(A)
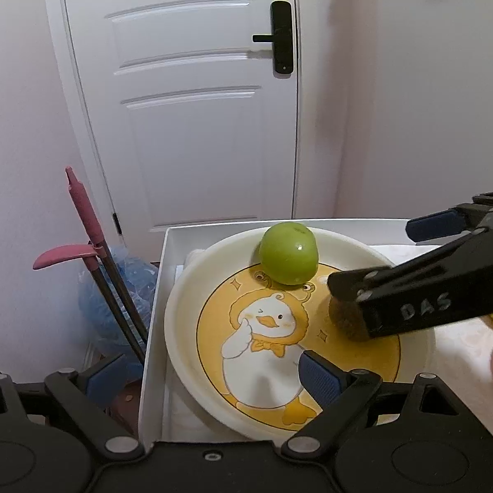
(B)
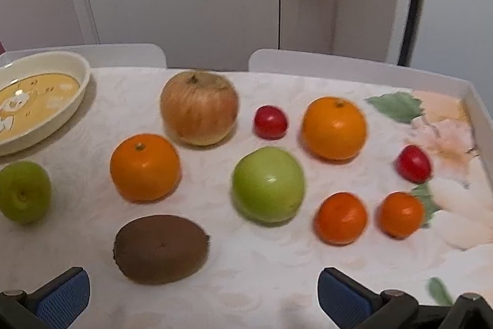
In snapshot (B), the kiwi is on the left.
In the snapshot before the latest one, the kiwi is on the right.
